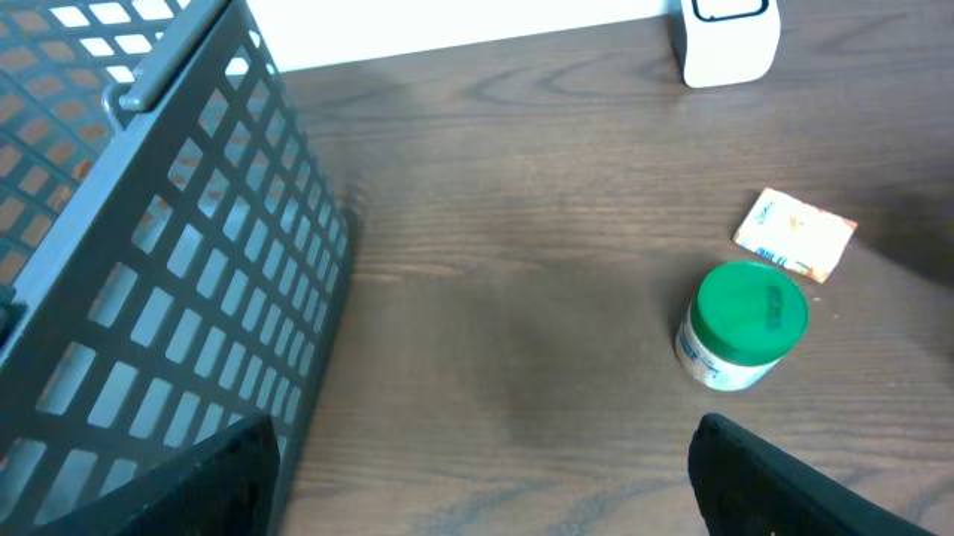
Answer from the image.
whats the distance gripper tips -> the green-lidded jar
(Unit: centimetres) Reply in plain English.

Around 26.6 cm to the green-lidded jar.

